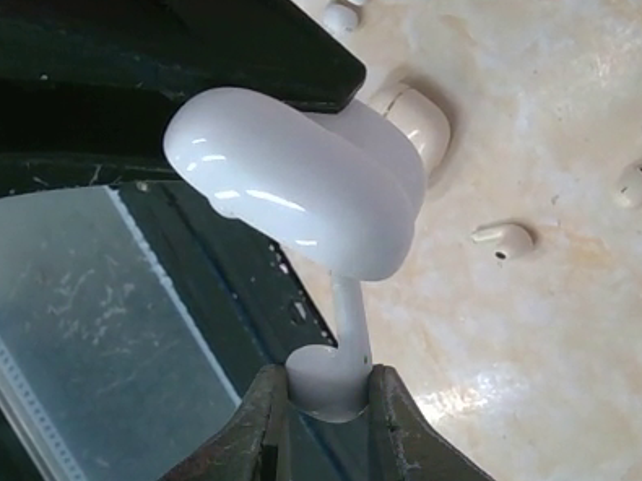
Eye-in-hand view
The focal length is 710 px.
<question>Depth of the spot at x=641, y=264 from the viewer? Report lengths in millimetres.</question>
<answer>approximately 298 millimetres</answer>
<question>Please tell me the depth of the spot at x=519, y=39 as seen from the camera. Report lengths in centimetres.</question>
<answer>approximately 30.0 centimetres</answer>
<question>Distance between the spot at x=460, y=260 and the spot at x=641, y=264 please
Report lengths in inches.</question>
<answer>approximately 3.6 inches</answer>
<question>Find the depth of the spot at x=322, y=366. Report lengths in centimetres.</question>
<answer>approximately 13.8 centimetres</answer>
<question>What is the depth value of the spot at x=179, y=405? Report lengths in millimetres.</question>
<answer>approximately 584 millimetres</answer>
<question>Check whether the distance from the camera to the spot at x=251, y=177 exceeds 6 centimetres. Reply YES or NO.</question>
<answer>YES</answer>
